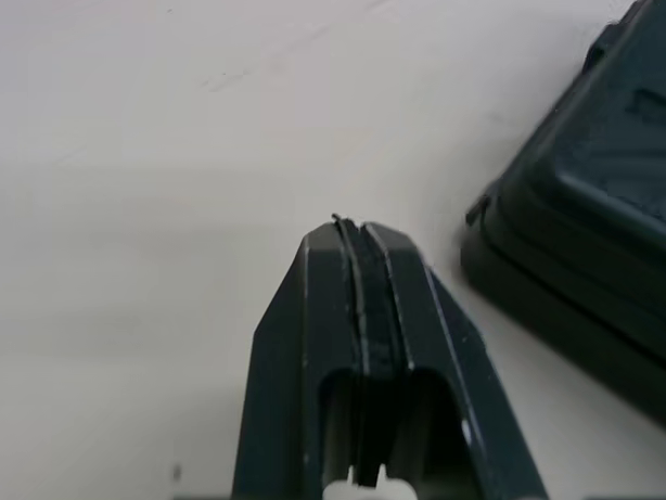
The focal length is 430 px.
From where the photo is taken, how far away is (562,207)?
12.1 cm

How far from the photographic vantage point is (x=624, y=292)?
0.392 ft

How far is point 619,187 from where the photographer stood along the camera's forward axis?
0.120 metres

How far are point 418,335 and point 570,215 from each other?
0.085m

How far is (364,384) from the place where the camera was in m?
0.057

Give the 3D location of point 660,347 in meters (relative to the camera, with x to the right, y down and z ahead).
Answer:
(0.092, 0.028, 0.119)

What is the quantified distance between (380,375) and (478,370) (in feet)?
0.045

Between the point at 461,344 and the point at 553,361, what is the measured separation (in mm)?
98

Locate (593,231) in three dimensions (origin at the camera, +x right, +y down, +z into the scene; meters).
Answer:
(0.072, -0.005, 0.117)

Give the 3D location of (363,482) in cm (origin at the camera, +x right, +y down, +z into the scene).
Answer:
(0.5, 3.6, 6.7)

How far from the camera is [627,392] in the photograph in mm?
133

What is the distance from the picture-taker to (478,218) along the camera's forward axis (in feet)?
0.491

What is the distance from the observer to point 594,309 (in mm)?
126

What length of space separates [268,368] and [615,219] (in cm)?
10.4

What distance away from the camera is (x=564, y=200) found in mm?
120

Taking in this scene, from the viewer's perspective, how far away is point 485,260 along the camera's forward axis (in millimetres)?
144
